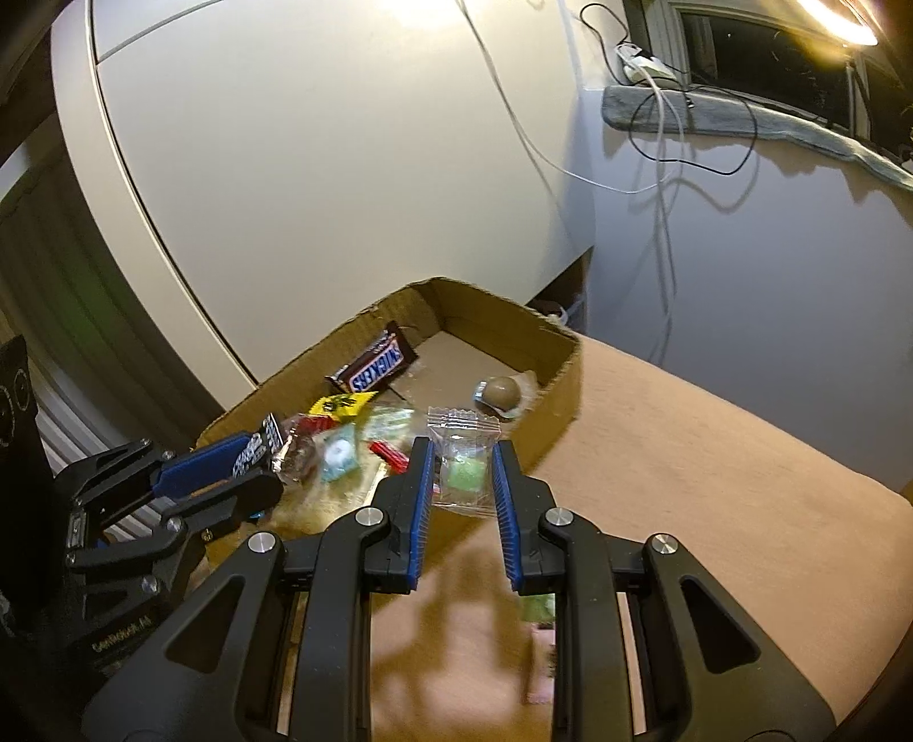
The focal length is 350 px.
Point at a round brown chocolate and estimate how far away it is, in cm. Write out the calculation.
Position in the image: (502, 392)
Endpoints: (484, 387), (520, 399)
Span in the image = sqrt((520 - 484)^2 + (399 - 387)^2) = 38 px
Actual span: about 2.7 cm
Depth = focal length * actual span / span in the image = 350 * 2.7 / 38 = 24.9 cm
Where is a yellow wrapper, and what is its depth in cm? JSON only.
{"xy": [340, 408], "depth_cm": 23.1}
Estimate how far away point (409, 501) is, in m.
0.085
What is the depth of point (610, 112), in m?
0.427
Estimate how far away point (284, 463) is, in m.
0.182
